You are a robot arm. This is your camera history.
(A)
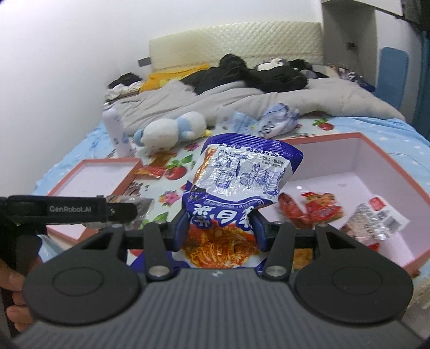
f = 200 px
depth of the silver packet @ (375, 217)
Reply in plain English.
The silver packet @ (375, 217) has a depth from the camera of 0.256 meters.
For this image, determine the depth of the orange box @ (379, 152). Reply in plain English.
The photo places the orange box @ (379, 152) at a depth of 0.328 meters.
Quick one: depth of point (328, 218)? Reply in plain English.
The range from the camera to point (328, 218) is 0.339 meters.
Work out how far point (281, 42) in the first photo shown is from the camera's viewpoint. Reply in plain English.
Judging by eye, point (281, 42) in the first photo shown is 1.614 meters from the camera.
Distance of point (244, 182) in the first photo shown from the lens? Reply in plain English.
In camera coordinates, point (244, 182) in the first photo shown has a depth of 0.151 meters.
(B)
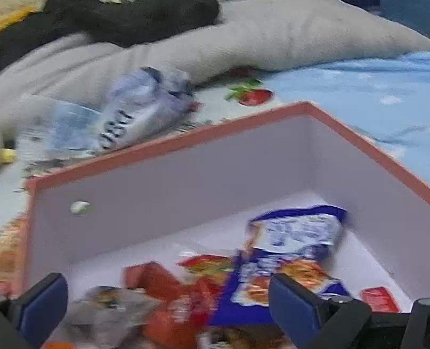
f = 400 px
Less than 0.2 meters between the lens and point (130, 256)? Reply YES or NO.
NO
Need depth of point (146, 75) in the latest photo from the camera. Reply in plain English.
Looking through the camera, point (146, 75) in the latest photo is about 0.614 meters away.
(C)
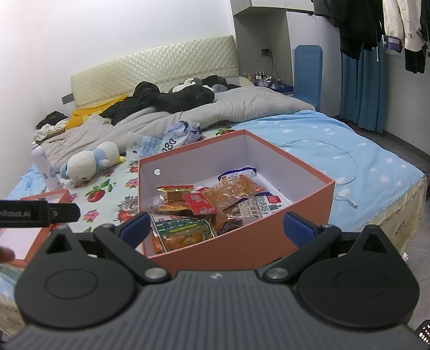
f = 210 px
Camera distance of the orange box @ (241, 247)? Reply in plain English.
The camera sees the orange box @ (241, 247) at a depth of 0.262 meters.
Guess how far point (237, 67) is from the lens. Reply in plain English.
The estimated depth of point (237, 67) from the camera is 1.995 meters.
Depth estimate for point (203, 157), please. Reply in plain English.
Judging by eye, point (203, 157) is 0.564 meters from the camera.
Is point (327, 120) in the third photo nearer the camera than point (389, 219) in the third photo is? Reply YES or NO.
NO
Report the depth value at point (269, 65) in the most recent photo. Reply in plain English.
From the lens, point (269, 65) in the most recent photo is about 2.055 meters away.
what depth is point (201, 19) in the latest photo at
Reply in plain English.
Along the camera's viewing axis, point (201, 19) in the latest photo is 1.741 meters out.
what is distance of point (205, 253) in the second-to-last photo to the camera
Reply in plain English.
The photo places point (205, 253) in the second-to-last photo at a depth of 0.410 meters.
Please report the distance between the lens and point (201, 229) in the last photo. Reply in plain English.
From the lens, point (201, 229) in the last photo is about 0.365 meters away.
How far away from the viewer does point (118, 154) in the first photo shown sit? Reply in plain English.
The camera is separated from point (118, 154) in the first photo shown by 0.640 meters.
